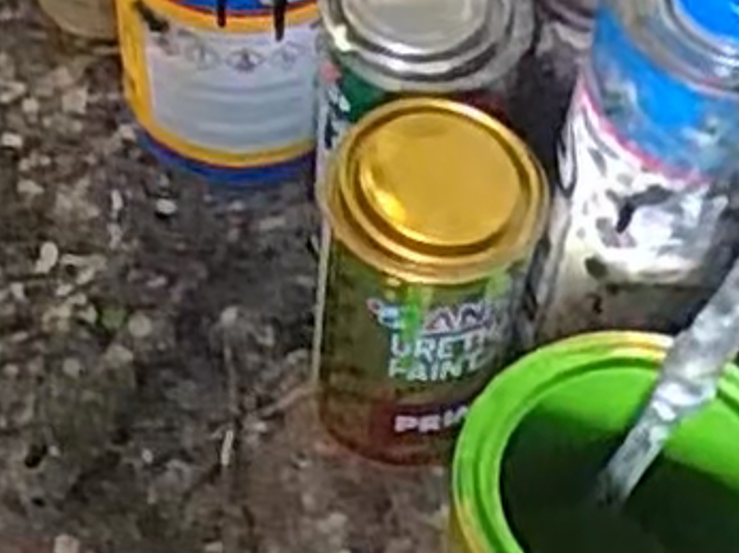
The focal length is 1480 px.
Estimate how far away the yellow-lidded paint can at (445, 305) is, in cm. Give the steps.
Endpoints: (461, 102), (365, 460)
Physical size: about 13.3 cm
Apparent size = sqrt((461 - 365)^2 + (460 - 102)^2) = 371 px
Distance = focal length * physical size / apparent size = 1480 * 13.3 / 371 = 53.1 cm
